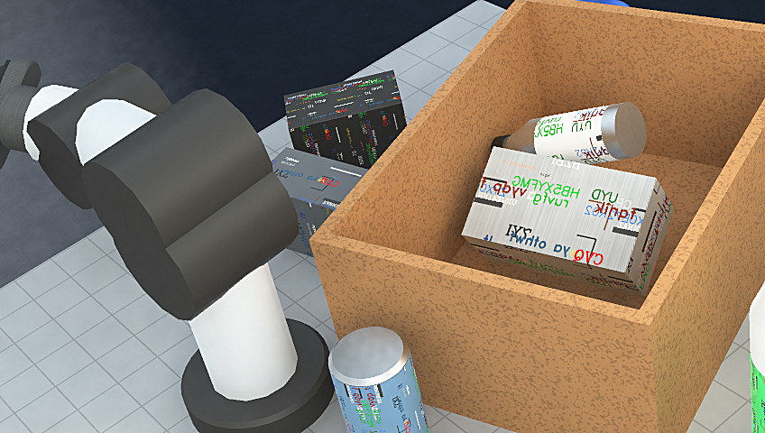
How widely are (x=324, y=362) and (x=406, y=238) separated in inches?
5.38

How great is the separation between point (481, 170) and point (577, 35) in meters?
0.166

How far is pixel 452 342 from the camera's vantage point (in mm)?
1107

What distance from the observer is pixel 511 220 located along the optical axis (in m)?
1.238

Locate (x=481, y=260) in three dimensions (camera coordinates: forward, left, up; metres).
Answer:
(1.315, -0.096, -0.043)

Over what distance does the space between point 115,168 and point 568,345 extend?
14.64 inches

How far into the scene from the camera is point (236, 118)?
3.506 ft

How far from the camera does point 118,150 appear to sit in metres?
1.047

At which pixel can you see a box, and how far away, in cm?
(347, 119), 141.2 cm

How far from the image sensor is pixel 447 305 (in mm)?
1079

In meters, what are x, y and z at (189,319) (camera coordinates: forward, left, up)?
(1.088, 0.156, -0.083)

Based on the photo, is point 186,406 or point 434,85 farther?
point 434,85

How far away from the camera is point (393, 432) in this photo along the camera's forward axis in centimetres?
108.5

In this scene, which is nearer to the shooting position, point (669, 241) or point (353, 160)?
point (669, 241)

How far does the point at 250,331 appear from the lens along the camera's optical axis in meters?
1.135

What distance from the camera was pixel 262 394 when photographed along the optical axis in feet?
3.865

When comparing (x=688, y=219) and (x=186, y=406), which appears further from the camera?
(x=688, y=219)

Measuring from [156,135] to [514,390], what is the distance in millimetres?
355
